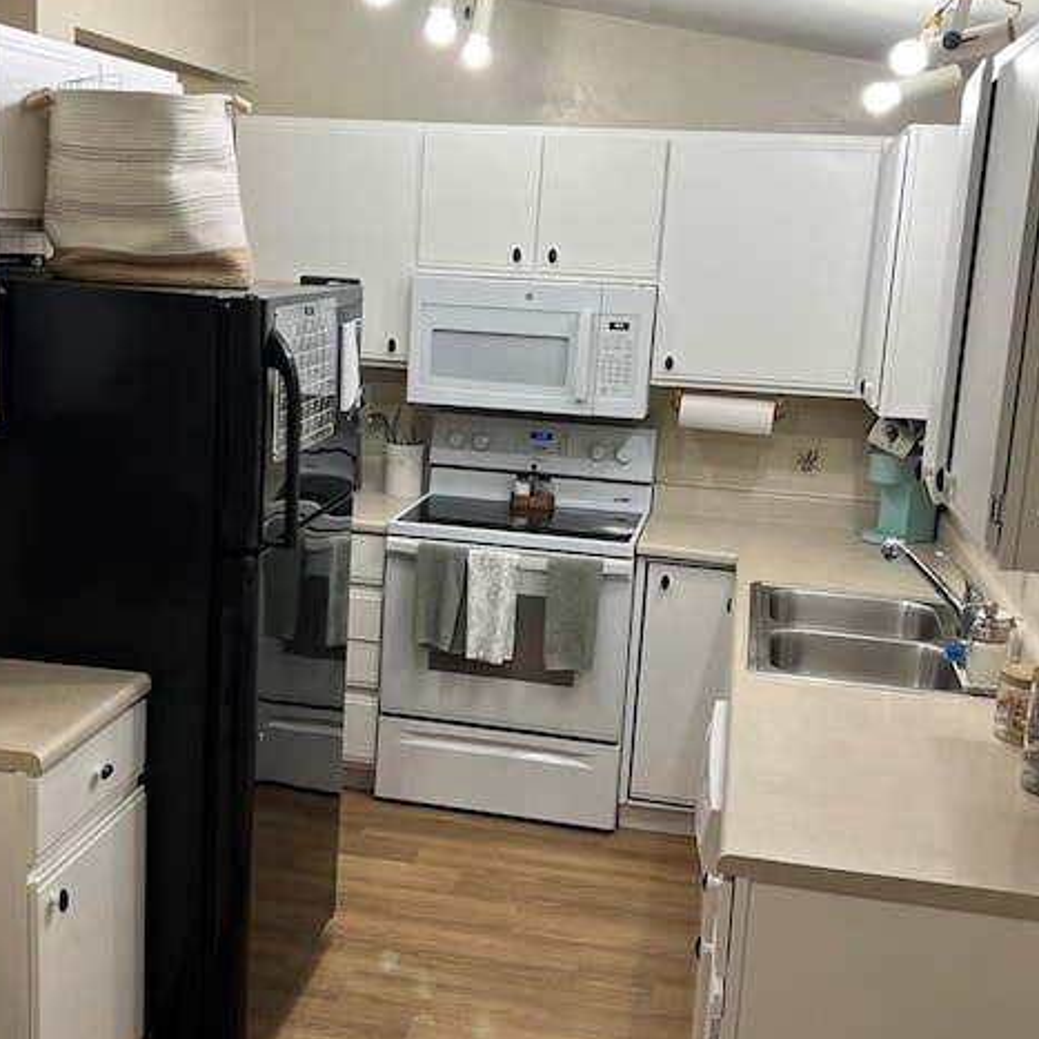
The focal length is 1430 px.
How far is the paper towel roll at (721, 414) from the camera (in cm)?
437.5
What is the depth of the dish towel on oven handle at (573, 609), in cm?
405.5
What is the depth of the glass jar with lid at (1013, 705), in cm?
259.7
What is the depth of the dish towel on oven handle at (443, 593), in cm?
414.1
